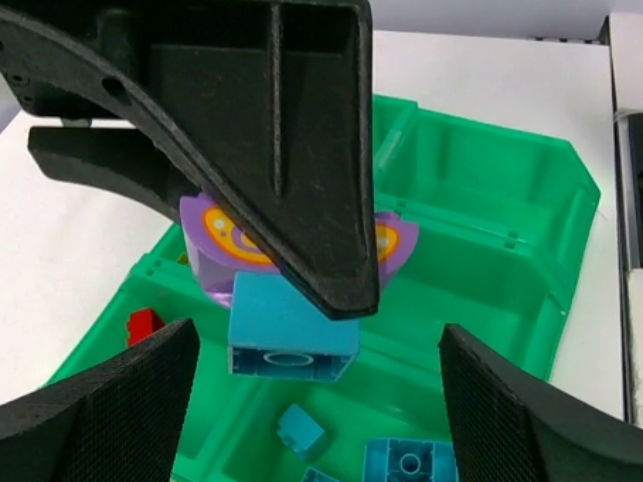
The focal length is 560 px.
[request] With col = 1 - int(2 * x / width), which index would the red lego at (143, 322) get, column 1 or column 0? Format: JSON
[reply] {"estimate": "column 1"}
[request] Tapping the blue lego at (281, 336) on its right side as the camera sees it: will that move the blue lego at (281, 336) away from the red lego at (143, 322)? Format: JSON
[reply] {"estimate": "no"}
